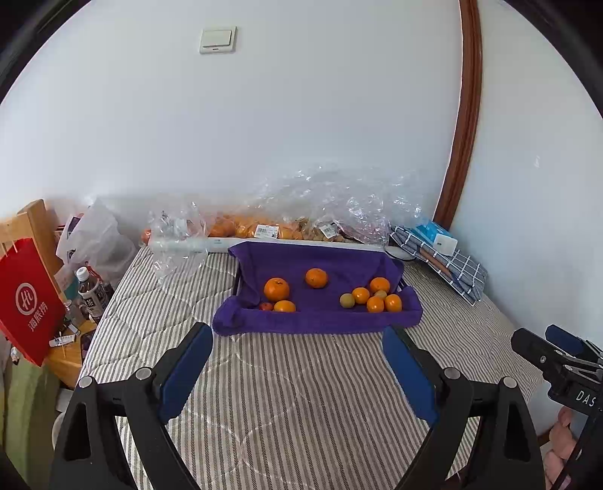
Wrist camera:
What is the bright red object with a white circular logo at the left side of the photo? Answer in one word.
Bag

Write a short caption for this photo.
Robot gripper jaws reach toward fruit lying on a purple cloth on a striped surface.

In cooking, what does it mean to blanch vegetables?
Boil them briefly, then cool them quickly

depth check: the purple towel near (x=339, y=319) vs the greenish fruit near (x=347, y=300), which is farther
It's the greenish fruit.

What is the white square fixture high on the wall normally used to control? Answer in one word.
Lights

